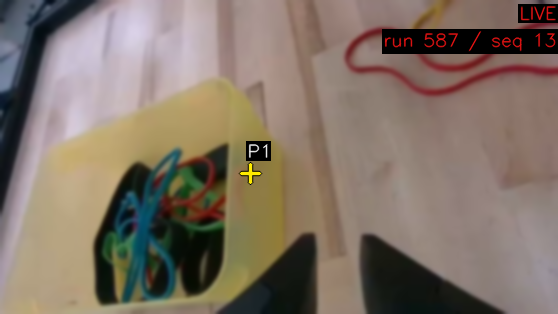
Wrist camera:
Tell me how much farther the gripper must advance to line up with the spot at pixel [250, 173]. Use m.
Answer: 0.092 metres more.
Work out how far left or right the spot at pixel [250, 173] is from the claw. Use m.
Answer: Something like 0.042 metres to the left.
